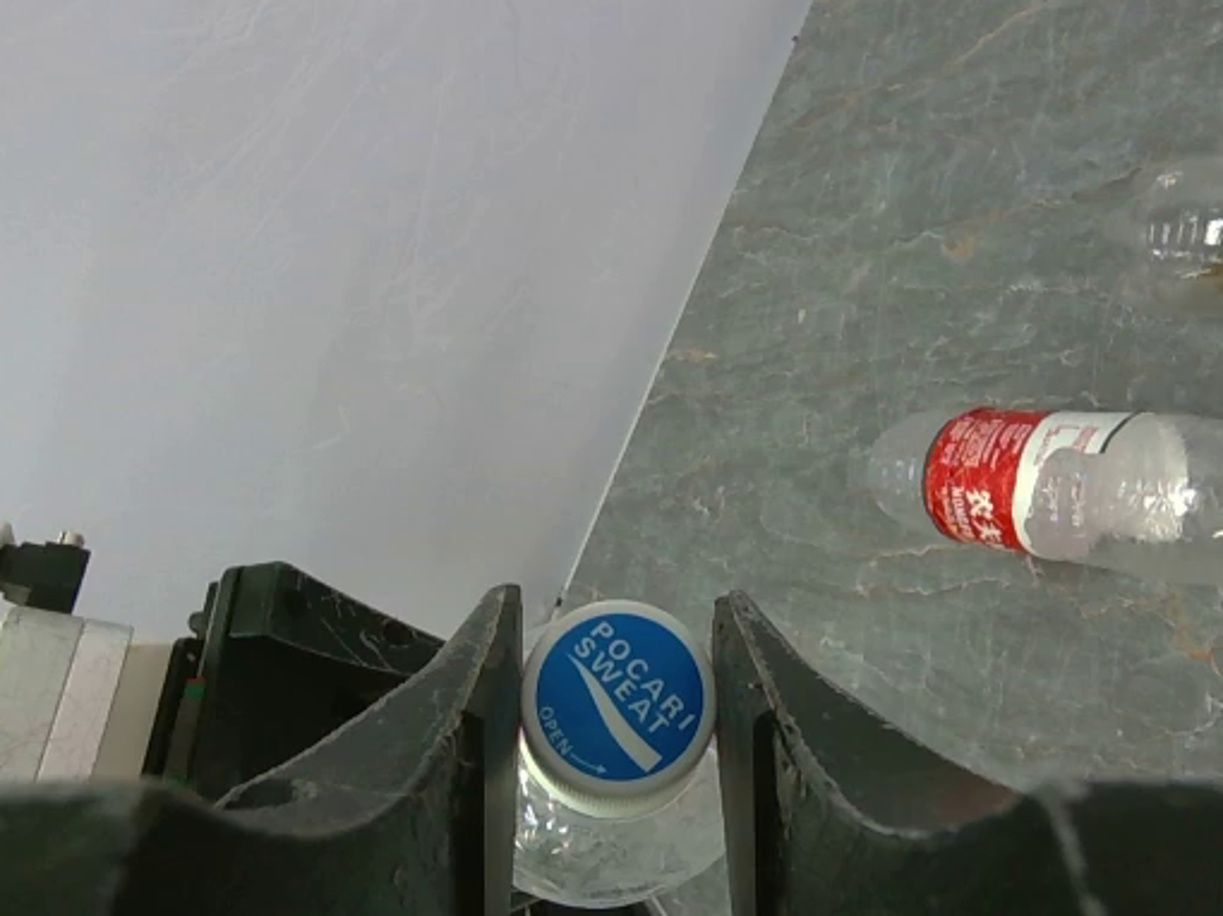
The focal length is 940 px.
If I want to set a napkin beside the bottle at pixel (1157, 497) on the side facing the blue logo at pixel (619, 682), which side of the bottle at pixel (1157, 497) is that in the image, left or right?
Left.
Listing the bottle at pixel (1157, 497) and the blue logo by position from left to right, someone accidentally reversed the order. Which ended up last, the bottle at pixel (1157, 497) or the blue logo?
The blue logo.
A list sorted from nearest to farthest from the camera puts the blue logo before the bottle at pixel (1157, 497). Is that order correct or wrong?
Correct.
